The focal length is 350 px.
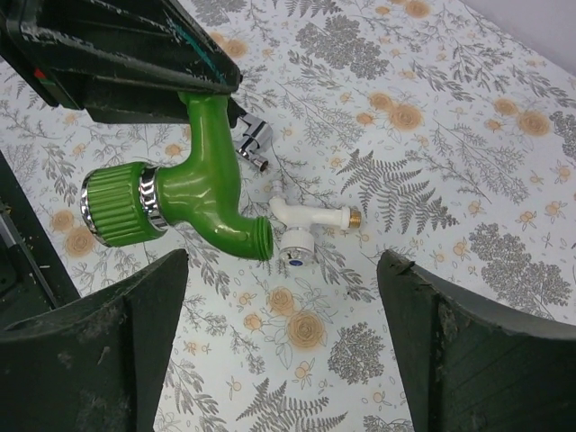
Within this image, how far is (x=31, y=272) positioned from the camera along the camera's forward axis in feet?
1.36

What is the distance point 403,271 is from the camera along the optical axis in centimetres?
11.9

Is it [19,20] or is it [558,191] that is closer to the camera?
[19,20]

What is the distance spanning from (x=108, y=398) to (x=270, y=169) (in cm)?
39.0

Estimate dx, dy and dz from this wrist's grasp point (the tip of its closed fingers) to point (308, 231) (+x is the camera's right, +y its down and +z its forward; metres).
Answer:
(0.027, -0.001, 0.248)

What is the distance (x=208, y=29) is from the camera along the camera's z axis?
22.13 inches

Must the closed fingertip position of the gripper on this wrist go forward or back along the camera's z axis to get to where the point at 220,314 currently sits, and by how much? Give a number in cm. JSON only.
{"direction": "forward", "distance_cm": 24.0}

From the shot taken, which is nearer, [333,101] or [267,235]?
[267,235]

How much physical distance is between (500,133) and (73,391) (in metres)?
0.54

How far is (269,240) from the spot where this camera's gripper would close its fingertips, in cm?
1.0

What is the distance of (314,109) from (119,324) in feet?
1.48

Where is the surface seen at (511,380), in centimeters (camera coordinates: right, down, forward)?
(4.1, 2.9, 6.3)

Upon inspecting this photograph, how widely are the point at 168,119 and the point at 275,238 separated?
0.836ft

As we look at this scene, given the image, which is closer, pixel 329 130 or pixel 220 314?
pixel 220 314

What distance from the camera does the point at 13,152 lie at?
0.48 m

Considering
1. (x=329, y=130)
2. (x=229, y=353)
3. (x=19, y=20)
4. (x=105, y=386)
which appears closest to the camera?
(x=105, y=386)

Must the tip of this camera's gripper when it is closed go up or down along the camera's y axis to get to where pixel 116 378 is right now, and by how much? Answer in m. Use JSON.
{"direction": "down", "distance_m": 0.023}

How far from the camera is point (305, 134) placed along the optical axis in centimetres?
47.8

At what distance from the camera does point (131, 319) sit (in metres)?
0.10

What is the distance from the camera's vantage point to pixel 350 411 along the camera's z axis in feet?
1.15

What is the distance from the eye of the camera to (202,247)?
42.0 centimetres

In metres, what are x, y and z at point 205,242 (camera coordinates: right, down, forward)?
(-0.097, 0.030, 0.423)

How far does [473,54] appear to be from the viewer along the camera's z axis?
1.721 feet

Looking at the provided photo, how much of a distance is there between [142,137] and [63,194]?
12.6 cm

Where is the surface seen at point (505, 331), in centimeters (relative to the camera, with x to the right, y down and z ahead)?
(4.1, 2.2, 6.6)

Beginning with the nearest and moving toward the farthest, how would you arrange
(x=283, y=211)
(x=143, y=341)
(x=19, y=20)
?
1. (x=143, y=341)
2. (x=19, y=20)
3. (x=283, y=211)
